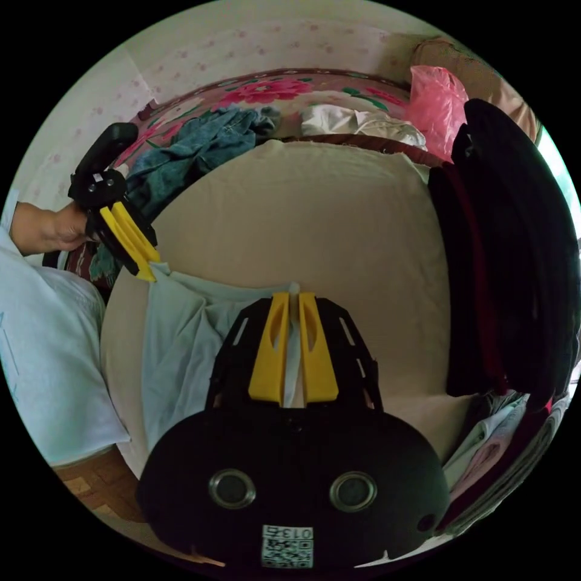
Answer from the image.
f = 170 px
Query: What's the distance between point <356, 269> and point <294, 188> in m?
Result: 0.147
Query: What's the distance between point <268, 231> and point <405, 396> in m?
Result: 0.275
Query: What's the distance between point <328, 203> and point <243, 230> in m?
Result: 0.121
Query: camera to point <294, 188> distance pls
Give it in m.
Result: 0.217
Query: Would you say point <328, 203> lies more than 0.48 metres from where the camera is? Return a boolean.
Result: False
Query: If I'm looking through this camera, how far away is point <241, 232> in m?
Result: 0.211
